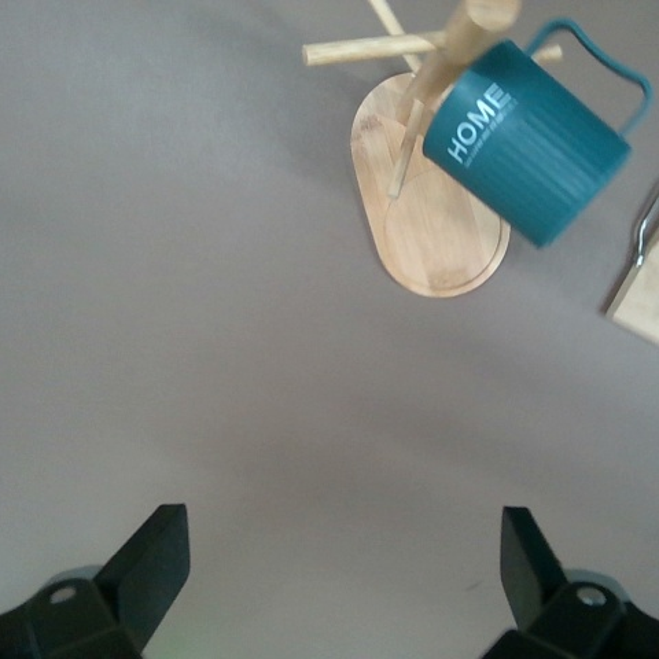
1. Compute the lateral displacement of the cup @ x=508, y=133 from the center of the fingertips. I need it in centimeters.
8.1 right
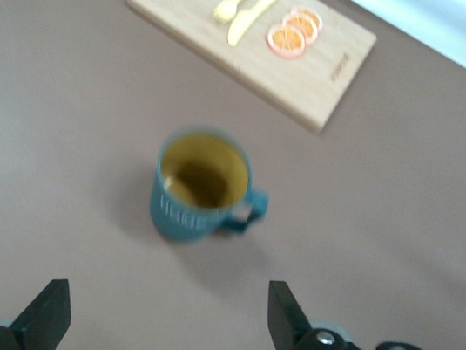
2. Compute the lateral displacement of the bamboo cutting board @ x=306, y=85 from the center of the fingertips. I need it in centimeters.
17.0 right
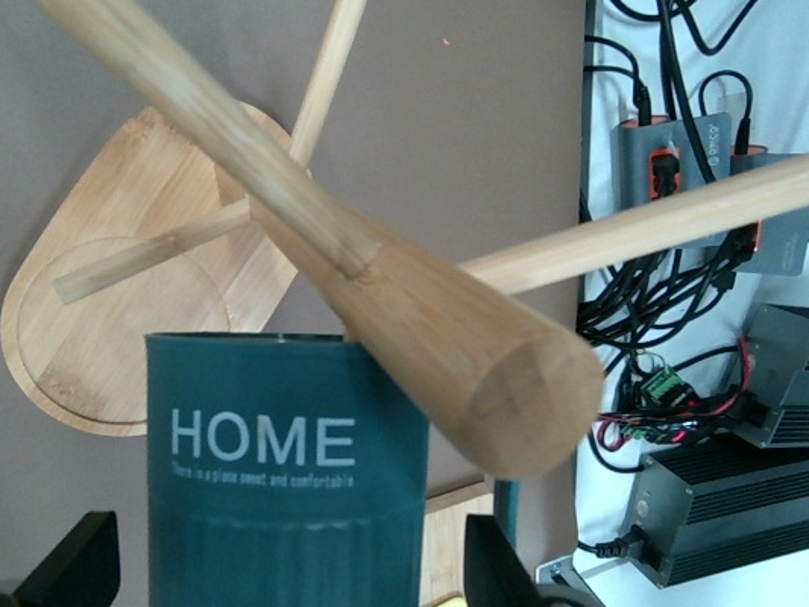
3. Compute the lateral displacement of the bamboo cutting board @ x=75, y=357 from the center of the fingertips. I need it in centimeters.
14.0 left
